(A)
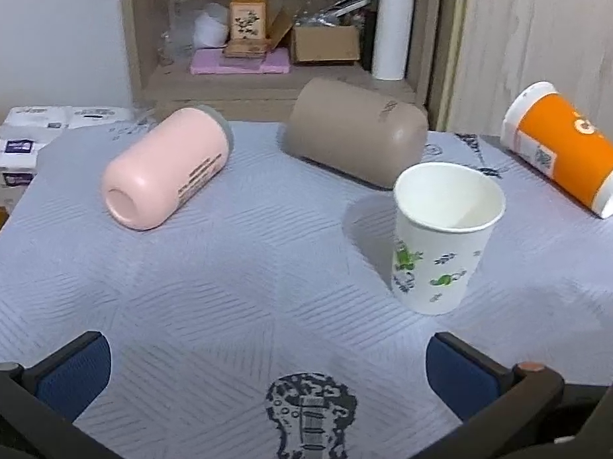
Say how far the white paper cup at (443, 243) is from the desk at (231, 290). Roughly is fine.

~14 cm

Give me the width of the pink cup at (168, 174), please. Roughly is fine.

Best guess: 6 cm.

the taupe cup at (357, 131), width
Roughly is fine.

It measures about 8 cm.

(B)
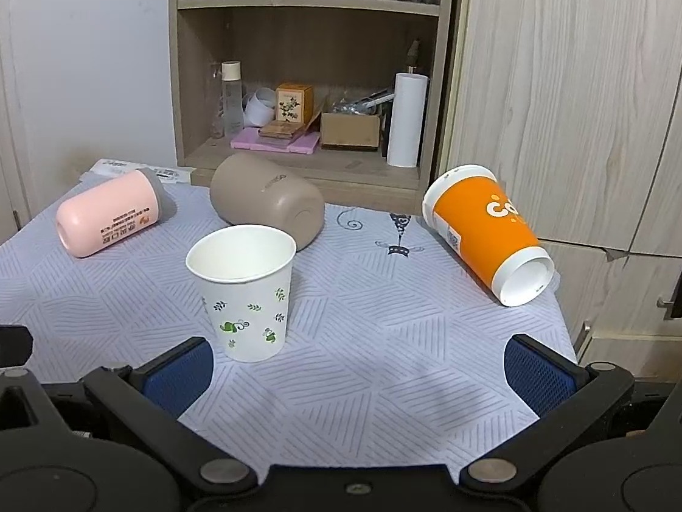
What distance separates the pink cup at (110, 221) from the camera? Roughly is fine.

39 cm or so.

